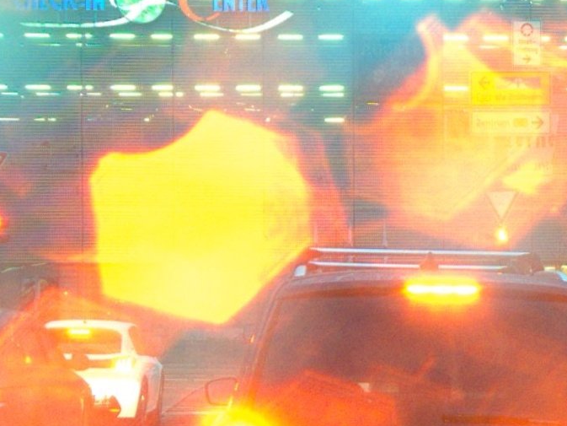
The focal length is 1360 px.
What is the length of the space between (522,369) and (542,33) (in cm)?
2318

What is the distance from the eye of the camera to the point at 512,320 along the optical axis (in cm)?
468

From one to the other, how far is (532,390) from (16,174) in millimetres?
22537

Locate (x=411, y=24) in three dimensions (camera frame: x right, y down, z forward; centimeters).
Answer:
(255, -355, 2716)

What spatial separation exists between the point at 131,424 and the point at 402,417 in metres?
13.6

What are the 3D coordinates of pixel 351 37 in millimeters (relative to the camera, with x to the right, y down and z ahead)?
(1361, -3300, 27226)

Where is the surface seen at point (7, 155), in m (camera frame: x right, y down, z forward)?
(-5.17, -1.01, 26.41)

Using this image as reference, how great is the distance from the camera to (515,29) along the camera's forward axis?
2717 cm

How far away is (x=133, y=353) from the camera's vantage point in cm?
1824

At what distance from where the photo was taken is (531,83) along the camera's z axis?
2707 cm

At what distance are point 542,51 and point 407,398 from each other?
76.2 feet

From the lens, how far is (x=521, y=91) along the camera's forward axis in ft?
88.9

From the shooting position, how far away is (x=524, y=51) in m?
27.1

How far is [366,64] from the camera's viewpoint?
27314mm

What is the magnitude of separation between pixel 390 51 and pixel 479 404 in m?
23.0

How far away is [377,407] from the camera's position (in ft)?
15.3

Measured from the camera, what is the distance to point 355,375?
4635 millimetres
